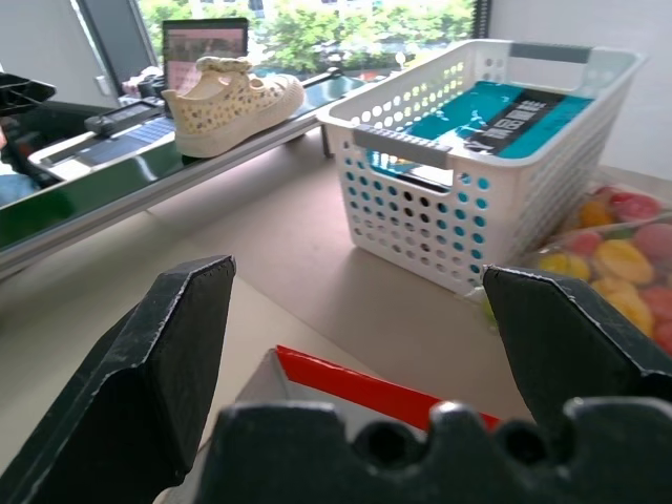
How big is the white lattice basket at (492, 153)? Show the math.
Physical span: about 25.1 cm
Endpoints: (349, 222), (628, 88)
Span in pixels = sqrt((628 - 349)^2 + (222 - 88)^2) = 310 px
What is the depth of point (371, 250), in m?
0.393
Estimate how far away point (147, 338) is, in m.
0.061
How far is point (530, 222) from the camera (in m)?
0.289
